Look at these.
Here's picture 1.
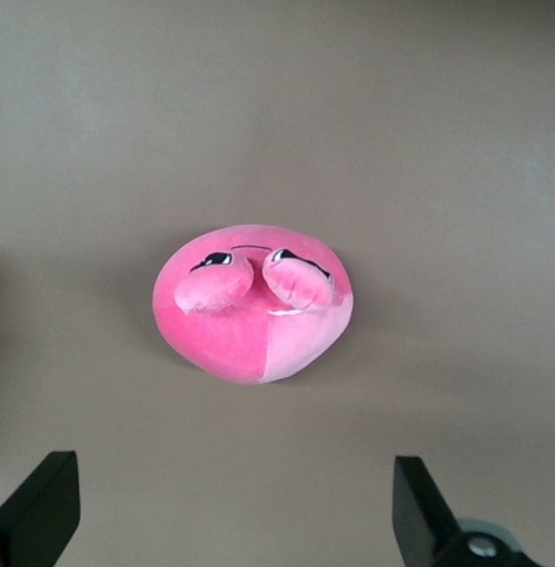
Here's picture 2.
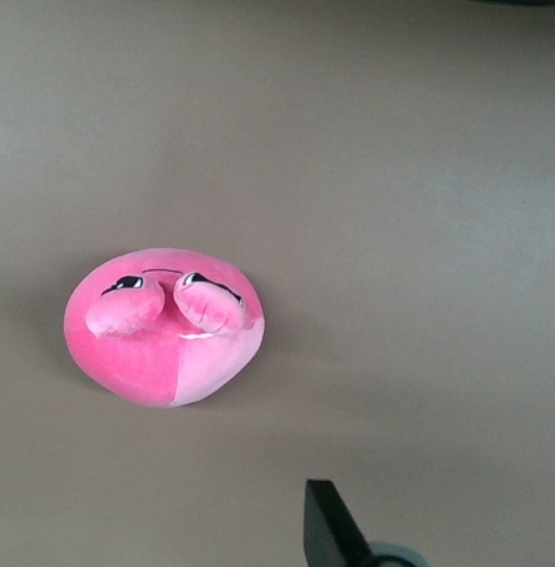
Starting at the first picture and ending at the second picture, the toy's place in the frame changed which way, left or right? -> left
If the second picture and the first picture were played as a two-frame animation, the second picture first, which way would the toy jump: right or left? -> right
